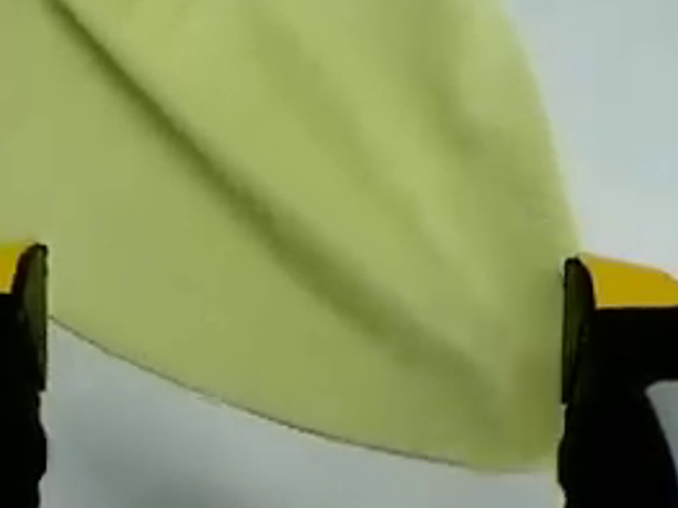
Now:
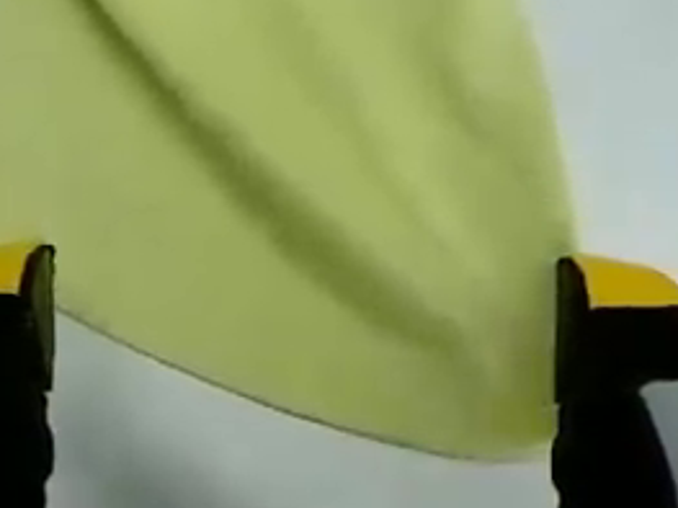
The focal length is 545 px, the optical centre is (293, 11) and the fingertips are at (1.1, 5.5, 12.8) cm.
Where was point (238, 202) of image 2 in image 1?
[247, 232]
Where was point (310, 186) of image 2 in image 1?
[315, 216]
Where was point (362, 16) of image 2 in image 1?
[357, 49]
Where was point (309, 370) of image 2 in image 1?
[320, 388]
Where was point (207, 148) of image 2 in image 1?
[215, 180]
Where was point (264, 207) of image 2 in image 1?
[271, 236]
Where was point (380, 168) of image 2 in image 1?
[382, 197]
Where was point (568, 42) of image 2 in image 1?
[560, 61]
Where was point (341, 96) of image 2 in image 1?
[341, 128]
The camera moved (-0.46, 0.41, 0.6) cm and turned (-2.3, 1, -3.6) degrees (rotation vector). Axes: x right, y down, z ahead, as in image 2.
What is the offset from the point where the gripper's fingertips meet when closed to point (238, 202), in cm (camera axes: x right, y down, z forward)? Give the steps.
Match in image 1: (247, 232)
Lens distortion: too large to triangulate
Depth by eye ≈ 13.6 cm
Right of the camera ≈ -1.4 cm
Down from the camera ≈ 5.0 cm
From the fingertips = (right, down, depth) − fingertips = (-1.4, 5.0, 13.6) − (1.1, 5.5, 12.8) = (-2.5, -0.5, 0.8) cm
If I closed now, would that point be between the fingertips? maybe
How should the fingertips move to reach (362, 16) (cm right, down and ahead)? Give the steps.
Match in image 1: (357, 49)
Lens distortion: small
With the camera's turn undone = (357, 49) rotated by (2.3, -1, 3.6) degrees = (345, 31)
Disparity in x = 345 − 362 = -17 px
Pixels from centre = 345 − 293 = 52 px
Depth = (focal length × move right − pixels from centre × move ahead) ÷ disparity = (545 × (-0.46) − 52 × 0.6) ÷ (-17) = (-250.7 − 31.2) ÷ (-17) = -281.9 ÷ (-17) = 16.6 cm
Right of the camera = (x − centre x) × depth ÷ focal length = (362 − 293) × 16.6 ÷ 545 = 2.1 cm
Down from the camera = (y − centre y) × depth ÷ focal length = (16 − 11) × 16.6 ÷ 545 = 0.2 cm
From the fingertips = (right, down, depth) − fingertips = (2.1, 0.2, 16.6) − (1.1, 5.5, 12.8) = (1.0, -5.3, 3.8) cm
If I closed now, would that point be between the fingertips? no
